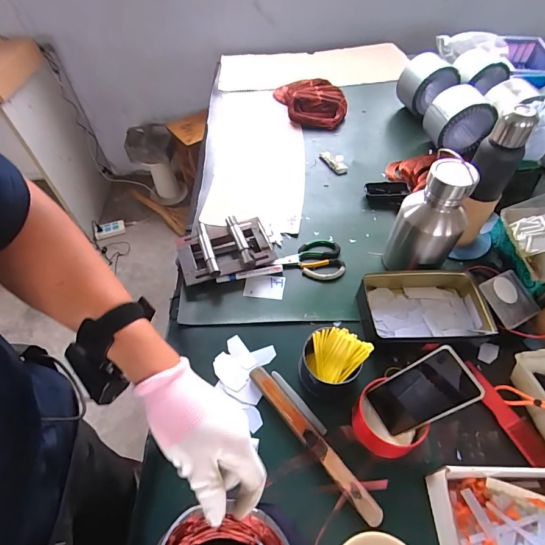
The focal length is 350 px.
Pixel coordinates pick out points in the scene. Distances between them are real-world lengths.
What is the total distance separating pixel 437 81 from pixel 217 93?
734mm

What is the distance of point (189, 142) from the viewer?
64.02 inches

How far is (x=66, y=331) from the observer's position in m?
1.016

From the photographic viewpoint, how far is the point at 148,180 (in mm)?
2148

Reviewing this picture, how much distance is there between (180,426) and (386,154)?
104.4cm

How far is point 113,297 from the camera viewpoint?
0.338 metres

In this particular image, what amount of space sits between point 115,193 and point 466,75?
5.924 ft

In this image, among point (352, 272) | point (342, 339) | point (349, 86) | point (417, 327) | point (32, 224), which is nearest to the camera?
point (32, 224)

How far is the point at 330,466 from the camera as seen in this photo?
0.517m

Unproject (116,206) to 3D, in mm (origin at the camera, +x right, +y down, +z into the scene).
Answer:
(-895, -378, 1989)

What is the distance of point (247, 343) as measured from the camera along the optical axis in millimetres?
666

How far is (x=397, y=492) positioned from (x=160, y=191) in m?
2.031

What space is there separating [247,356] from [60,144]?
5.151 ft

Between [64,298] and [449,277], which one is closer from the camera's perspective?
[64,298]

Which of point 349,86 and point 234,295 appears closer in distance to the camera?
point 234,295

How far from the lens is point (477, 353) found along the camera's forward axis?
2.131 ft

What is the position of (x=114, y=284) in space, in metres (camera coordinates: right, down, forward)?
(-0.157, 0.012, 0.347)

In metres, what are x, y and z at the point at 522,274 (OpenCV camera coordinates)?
(0.499, 0.003, 0.693)

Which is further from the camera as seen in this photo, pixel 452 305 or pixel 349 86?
pixel 349 86

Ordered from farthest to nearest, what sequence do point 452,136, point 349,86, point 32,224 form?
point 349,86 > point 452,136 > point 32,224

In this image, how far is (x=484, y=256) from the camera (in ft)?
2.596

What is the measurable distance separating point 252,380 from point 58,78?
1.795m

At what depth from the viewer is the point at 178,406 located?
30.3 cm
